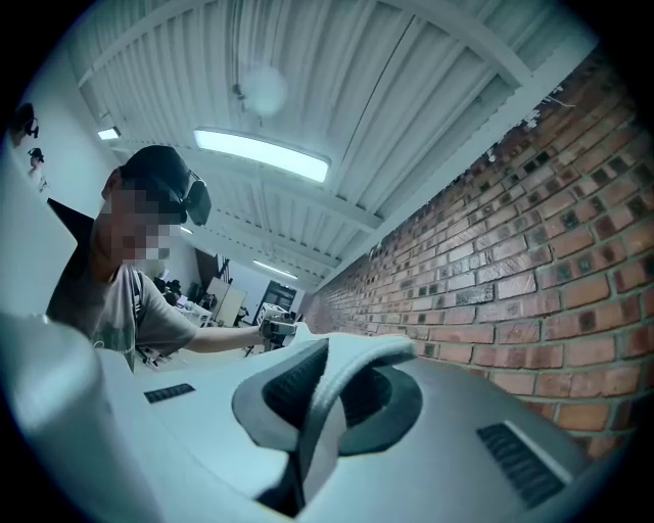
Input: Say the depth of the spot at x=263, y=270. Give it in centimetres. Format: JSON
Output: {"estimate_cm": 423.5}
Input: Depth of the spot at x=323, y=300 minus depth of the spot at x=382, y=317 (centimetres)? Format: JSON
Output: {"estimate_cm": 190.3}
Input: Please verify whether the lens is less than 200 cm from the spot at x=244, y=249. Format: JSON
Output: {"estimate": false}
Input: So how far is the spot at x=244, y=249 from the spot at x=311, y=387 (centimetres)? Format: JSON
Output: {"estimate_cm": 474.2}
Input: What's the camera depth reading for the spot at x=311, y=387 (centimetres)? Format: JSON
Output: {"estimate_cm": 8.0}
